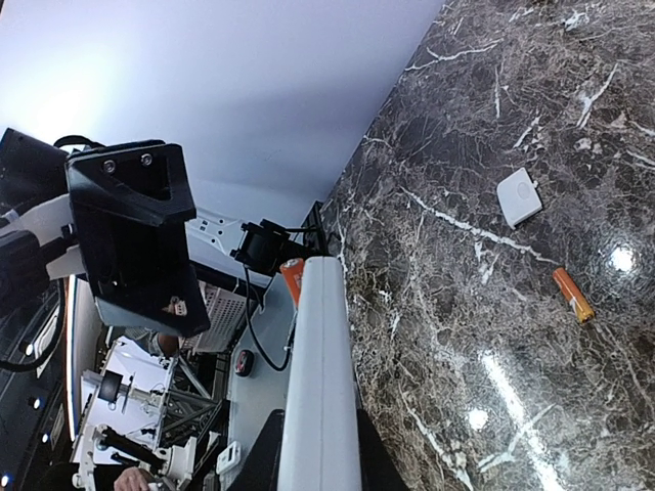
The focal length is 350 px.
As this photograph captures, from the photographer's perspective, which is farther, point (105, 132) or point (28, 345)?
point (28, 345)

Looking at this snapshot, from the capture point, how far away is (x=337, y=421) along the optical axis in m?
0.070

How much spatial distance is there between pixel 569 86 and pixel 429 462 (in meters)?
0.344

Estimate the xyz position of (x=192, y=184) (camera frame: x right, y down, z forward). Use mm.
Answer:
(-282, -140, 750)

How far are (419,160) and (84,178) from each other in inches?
15.77

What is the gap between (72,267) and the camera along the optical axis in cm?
17.3

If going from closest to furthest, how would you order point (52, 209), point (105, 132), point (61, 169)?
point (52, 209) < point (61, 169) < point (105, 132)

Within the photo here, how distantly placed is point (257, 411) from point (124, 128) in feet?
2.155

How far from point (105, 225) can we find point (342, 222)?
1.557 feet

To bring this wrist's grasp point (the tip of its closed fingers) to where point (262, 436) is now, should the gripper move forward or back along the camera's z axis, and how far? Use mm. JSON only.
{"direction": "back", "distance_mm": 17}

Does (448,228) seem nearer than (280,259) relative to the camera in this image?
Yes

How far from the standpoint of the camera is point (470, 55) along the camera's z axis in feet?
1.335

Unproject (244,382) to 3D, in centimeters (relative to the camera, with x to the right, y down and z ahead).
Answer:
(-17.2, 31.6, 76.7)

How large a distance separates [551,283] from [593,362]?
67 mm

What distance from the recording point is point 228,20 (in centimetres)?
57.9

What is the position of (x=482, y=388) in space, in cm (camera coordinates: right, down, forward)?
(12.3, 10.6, 22.8)

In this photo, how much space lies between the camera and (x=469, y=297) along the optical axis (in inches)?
11.03

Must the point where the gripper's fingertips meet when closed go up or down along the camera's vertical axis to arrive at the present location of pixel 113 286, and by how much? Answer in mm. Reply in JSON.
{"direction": "up", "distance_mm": 29}

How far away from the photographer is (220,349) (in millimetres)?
1082

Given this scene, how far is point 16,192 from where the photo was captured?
0.583 feet

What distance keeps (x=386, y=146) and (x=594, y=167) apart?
0.392 meters

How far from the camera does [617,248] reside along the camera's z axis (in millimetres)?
165

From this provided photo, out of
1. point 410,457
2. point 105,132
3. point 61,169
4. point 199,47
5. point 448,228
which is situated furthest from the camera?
point 105,132

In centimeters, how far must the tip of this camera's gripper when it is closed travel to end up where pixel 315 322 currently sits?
3.1

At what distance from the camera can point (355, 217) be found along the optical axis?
0.569 metres

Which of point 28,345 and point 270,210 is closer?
point 270,210

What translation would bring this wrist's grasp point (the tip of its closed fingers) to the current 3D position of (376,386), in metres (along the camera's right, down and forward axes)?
(0.061, 0.095, 0.254)
